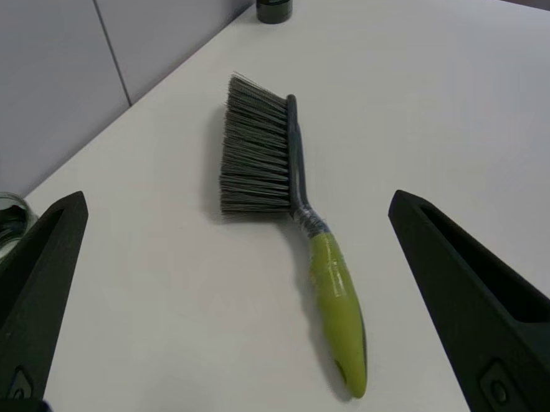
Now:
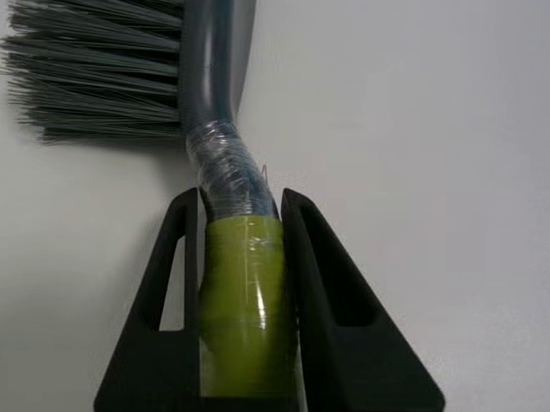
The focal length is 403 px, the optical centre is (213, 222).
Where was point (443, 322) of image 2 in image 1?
[390, 286]
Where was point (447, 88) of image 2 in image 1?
[381, 204]
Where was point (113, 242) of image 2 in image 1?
[262, 271]
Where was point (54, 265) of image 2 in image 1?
[242, 281]
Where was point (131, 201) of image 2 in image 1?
[266, 257]
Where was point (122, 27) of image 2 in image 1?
[258, 195]
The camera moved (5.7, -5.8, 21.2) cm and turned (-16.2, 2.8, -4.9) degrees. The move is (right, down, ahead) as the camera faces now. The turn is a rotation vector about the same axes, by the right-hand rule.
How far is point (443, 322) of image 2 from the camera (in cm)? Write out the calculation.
Match in image 1: (390, 286)
Lens distortion: small
Corrected for the turn = (390, 286) rotated by (16.2, -2.8, 4.9) degrees = (364, 185)
Disparity in y = 185 − 322 = -137 px
Pixels from centre = 185 − 222 = -37 px
Depth = (focal length × move down − pixels from centre × move ahead) ÷ disparity = (403 × (-5.8) − (-37) × 21.2) ÷ (-137) = (-2337.4 − (-784.4)) ÷ (-137) = -1553 ÷ (-137) = 11.3 cm
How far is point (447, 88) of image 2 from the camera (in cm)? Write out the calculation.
Match in image 1: (381, 204)
Lens distortion: small
Corrected for the turn = (381, 204) rotated by (16.2, -2.8, 4.9) degrees = (372, 101)
Disparity in x = 372 − 447 = -75 px
Pixels from centre = 372 − 213 = 159 px
Depth = (focal length × move right − pixels from centre × move ahead) ÷ disparity = (403 × 5.7 − 159 × 21.2) ÷ (-75) = (2297.1 − 3370.8) ÷ (-75) = -1073.7 ÷ (-75) = 14.3 cm
